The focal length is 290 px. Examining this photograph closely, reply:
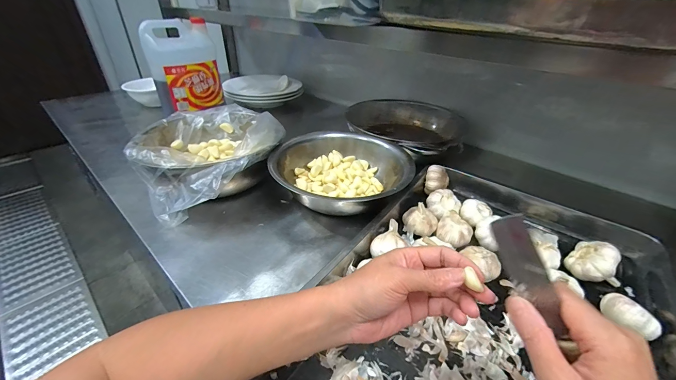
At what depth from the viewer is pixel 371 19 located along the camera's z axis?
57.8 centimetres

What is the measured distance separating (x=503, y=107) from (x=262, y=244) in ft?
3.772

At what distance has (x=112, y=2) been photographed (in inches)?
61.54

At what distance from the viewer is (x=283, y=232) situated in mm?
518

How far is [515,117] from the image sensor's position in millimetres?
1161

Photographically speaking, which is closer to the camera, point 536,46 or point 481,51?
point 536,46

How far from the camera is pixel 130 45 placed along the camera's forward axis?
1.623 metres

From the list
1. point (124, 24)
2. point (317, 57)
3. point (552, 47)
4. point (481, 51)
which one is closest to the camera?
point (552, 47)

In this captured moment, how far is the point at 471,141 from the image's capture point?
1.306 m

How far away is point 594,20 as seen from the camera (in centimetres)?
36.9

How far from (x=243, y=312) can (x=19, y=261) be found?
2.196m

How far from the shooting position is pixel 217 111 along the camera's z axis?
2.287 feet

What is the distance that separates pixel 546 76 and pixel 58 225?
2.752m

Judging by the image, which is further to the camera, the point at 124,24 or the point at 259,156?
the point at 124,24

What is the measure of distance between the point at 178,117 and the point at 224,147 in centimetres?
15.1

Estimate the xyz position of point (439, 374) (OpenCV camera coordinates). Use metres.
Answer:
(0.114, 0.207, 0.322)

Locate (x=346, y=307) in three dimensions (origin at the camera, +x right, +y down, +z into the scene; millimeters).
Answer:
(7, 100, 245)

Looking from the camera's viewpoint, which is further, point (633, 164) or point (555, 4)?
point (633, 164)

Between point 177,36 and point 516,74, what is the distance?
1.185 m

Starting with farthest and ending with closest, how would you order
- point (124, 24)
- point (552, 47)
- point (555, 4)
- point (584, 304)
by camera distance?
point (124, 24)
point (552, 47)
point (555, 4)
point (584, 304)

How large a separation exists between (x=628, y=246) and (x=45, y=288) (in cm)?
232.3

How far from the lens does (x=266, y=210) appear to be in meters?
0.569

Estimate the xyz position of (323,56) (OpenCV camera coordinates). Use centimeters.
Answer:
(-6.6, -60.3, 129.7)
